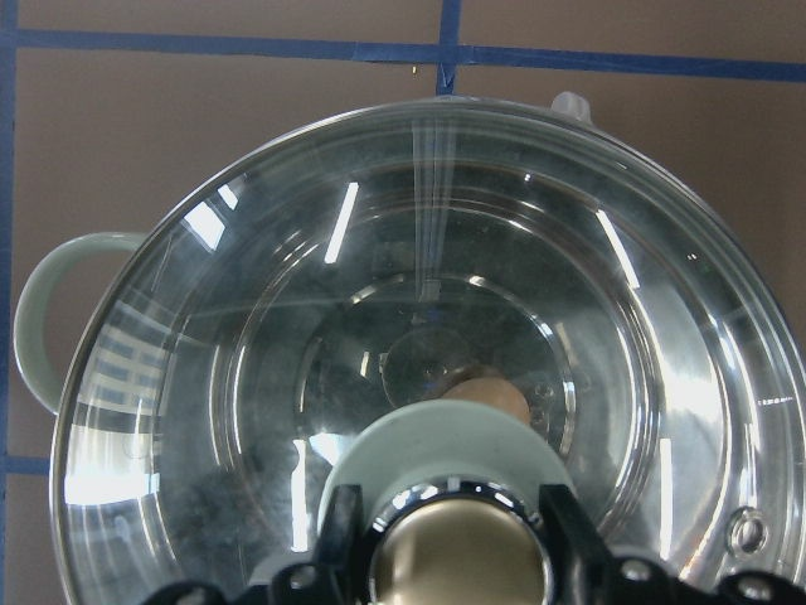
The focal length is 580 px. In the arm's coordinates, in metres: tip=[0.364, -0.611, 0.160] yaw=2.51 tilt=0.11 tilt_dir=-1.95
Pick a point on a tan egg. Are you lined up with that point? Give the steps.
Tan egg: pixel (494, 391)
Where the gripper would land: (450, 517)
Gap right in the image ~ 0.027 m
Gap up in the image ~ 0.016 m
Image right, in the arm's axes = (cos(yaw), sin(yaw)) = (cos(2.51), sin(2.51)) = (-0.807, 0.590)
Image up, in the arm's axes = (-sin(yaw), cos(yaw)) = (-0.590, -0.807)
Move = gap right * image right + gap up * image up = 0.027 * (-0.807, 0.590) + 0.016 * (-0.590, -0.807) = (-0.031, 0.003) m
Goal = tip + move = (0.364, -0.611) + (-0.031, 0.003) = (0.333, -0.608) m
Distance to move = sqrt((-0.031)**2 + 0.003**2) = 0.031 m
Lined up (within 0.02 m)? 0.031 >= 0.02, so no
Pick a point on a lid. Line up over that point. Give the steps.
Lid: pixel (393, 252)
Where the gripper would land: (450, 517)
Gap right in the image ~ -0.019 m
Gap up in the image ~ 0.082 m
Image right, in the arm's axes = (cos(yaw), sin(yaw)) = (cos(2.51), sin(2.51)) = (-0.807, 0.590)
Image up, in the arm's axes = (-sin(yaw), cos(yaw)) = (-0.590, -0.807)
Move = gap right * image right + gap up * image up = -0.019 * (-0.807, 0.590) + 0.082 * (-0.590, -0.807) = (-0.033, -0.077) m
Goal = tip + move = (0.364, -0.611) + (-0.033, -0.077) = (0.331, -0.688) m
Distance to move = sqrt((-0.033)**2 + (-0.077)**2) = 0.084 m
Lined up to begin with (within 0.02 m)? 0.084 >= 0.02, so no
